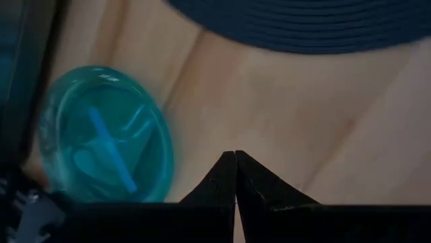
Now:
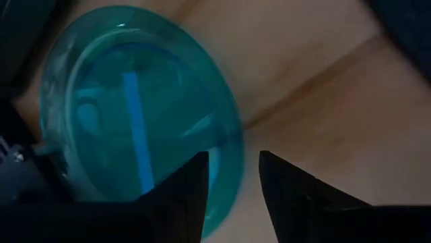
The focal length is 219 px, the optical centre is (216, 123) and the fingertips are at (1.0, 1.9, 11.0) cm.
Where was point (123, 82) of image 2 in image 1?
[90, 117]
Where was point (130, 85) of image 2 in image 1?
[95, 116]
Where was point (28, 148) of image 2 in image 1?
[41, 190]
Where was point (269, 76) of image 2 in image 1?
[162, 75]
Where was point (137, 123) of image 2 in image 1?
[107, 139]
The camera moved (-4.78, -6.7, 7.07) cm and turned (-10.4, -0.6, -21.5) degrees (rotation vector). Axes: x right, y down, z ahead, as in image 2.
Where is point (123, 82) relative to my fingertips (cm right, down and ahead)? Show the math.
Same point in image 1: (90, 117)
Lens distortion: small
With the camera's turn undone = (90, 117) rotated by (10.4, 0.6, 21.5) degrees = (107, 30)
Shift in y = 30 − 82 = -52 px
Pixels from centre = 30 − 123 = -93 px
Depth = (focal length × move down − pixels from centre × move ahead) ÷ shift = (219 × (-6.7) − (-93) × 7.07) ÷ (-52) = (-1467.3 − (-657.51)) ÷ (-52) = -809.79 ÷ (-52) = 15.6 cm
Right of the camera = (x − centre x) × depth ÷ focal length = (123 − 216) × 15.6 ÷ 219 = -6.6 cm
Down from the camera = (y − centre y) × depth ÷ focal length = (82 − 123) × 15.6 ÷ 219 = -2.9 cm
From the fingertips = (right, down, depth) − fingertips = (-6.6, -2.9, 15.6) − (1.0, 1.9, 11.0) = (-7.6, -4.8, 4.6) cm
Between the fingers? no
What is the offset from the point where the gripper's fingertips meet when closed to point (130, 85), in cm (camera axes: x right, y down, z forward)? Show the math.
Same point in image 1: (95, 116)
Lens distortion: small
With the camera's turn undone = (95, 116) rotated by (10.4, 0.6, 21.5) degrees = (112, 31)
Shift in y = 31 − 85 = -54 px
Pixels from centre = 31 − 123 = -92 px
Depth = (focal length × move down − pixels from centre × move ahead) ÷ shift = (219 × (-6.7) − (-92) × 7.07) ÷ (-54) = (-1467.3 − (-650.44)) ÷ (-54) = -816.86 ÷ (-54) = 15.1 cm
Right of the camera = (x − centre x) × depth ÷ focal length = (130 − 216) × 15.1 ÷ 219 = -5.9 cm
Down from the camera = (y − centre y) × depth ÷ focal length = (85 − 123) × 15.1 ÷ 219 = -2.6 cm
From the fingertips = (right, down, depth) − fingertips = (-5.9, -2.6, 15.1) − (1.0, 1.9, 11.0) = (-6.9, -4.5, 4.1) cm
Between the fingers? no
